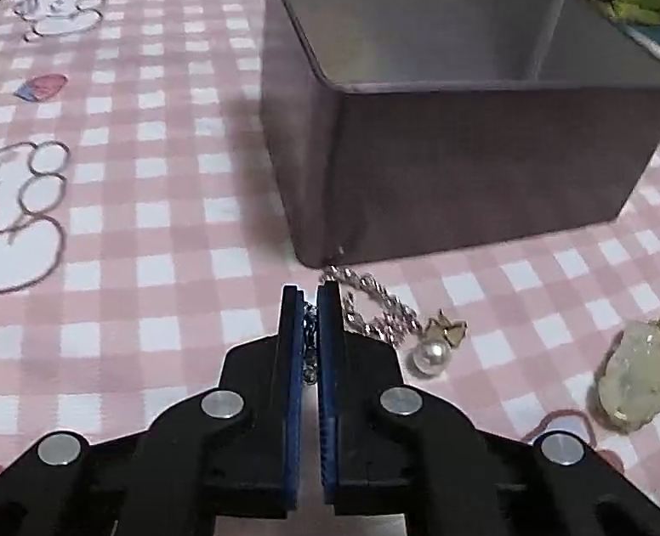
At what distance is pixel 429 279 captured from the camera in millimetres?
173

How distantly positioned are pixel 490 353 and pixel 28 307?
0.471 ft

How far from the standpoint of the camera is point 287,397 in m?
0.089

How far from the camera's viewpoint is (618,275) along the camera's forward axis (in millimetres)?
182

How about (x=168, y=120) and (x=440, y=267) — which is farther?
(x=168, y=120)

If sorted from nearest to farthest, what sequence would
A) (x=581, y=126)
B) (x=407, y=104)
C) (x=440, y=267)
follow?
(x=407, y=104) < (x=581, y=126) < (x=440, y=267)

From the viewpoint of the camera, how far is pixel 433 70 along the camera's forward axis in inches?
8.95

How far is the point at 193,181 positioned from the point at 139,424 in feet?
0.313

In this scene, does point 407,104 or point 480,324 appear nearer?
point 407,104

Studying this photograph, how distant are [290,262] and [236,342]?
3.5 centimetres

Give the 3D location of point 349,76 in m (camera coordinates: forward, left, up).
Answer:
(0.220, -0.009, 0.084)

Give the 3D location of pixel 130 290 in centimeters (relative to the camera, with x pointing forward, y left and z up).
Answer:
(15.4, 6.1, -0.9)

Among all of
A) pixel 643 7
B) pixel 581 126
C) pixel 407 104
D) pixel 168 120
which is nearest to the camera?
pixel 407 104

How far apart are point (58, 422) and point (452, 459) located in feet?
0.344

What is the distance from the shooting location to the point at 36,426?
0.398 feet

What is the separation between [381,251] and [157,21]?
20.2cm

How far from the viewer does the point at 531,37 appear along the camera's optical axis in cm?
22.4

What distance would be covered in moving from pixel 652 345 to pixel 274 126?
0.158 m

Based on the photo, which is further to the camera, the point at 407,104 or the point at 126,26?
the point at 126,26

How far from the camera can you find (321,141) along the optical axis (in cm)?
13.2

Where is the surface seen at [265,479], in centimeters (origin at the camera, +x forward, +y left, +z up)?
(7.2, 0.9, -3.1)

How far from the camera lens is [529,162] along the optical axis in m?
0.154

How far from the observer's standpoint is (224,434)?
0.255 ft
